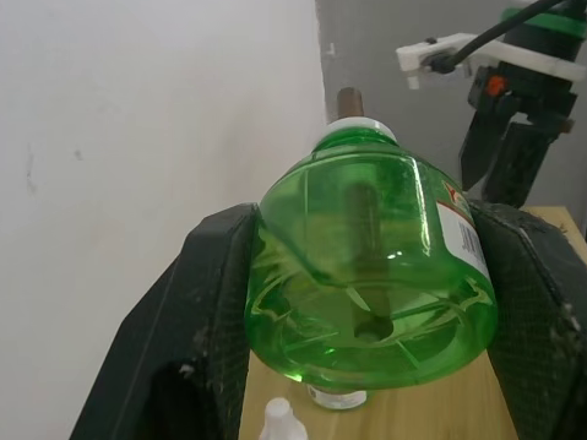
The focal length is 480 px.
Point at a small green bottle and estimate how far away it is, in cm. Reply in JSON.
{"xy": [371, 297], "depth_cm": 7.5}
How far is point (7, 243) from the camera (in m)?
0.174
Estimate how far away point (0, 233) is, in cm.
17.1
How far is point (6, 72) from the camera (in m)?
0.180
